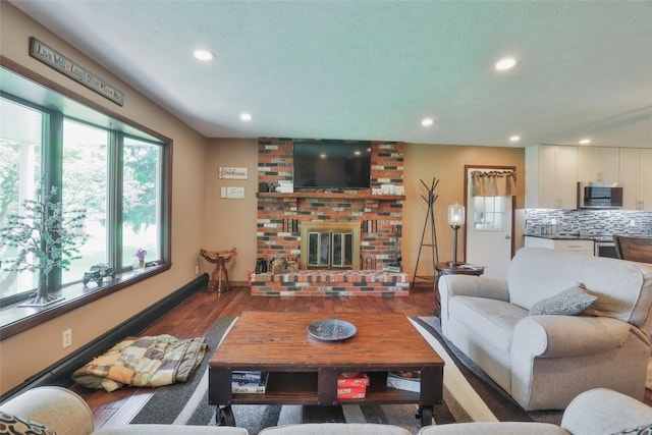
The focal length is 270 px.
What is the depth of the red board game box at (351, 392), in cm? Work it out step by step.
Edge pixels: (337, 393), (366, 392)
True size ≈ 15.1 cm
Size in the image = √((366 - 337)² + (393 - 392)²) = 29 px
Distance = focal length · true size / size in the image = 270 · 15.1 / 29 = 140.6 cm
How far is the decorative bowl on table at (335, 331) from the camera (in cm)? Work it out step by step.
Edge pixels: (307, 330), (357, 330)
True size ≈ 31.3 cm
Size in the image = 357 - 307 = 50 px
Distance = focal length · true size / size in the image = 270 · 31.3 / 50 = 169.0 cm
